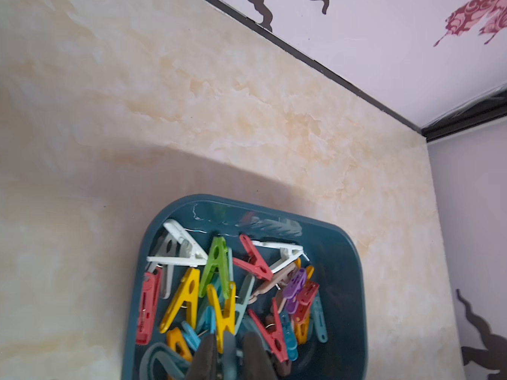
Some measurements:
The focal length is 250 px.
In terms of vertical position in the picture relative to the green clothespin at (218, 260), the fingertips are further down.
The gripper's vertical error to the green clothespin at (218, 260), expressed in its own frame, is 6.0 cm down.
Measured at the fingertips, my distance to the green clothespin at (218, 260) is 14.4 cm.
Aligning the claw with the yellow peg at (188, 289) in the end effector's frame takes 3.3 cm left and 7.1 cm down.
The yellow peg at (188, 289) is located 13.2 cm from the end effector's fingertips.
